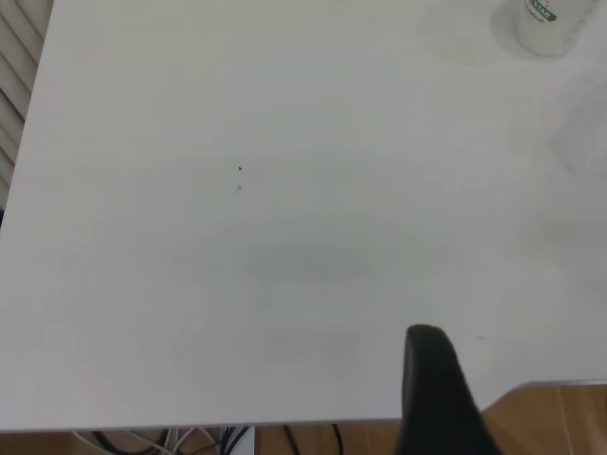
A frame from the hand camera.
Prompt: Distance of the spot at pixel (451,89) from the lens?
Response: Roughly 59.2 cm.

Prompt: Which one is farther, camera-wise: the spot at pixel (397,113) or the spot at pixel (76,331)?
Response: The spot at pixel (397,113).

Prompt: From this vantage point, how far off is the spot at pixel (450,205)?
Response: Roughly 53.5 cm.

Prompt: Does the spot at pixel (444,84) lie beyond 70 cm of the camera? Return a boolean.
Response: False

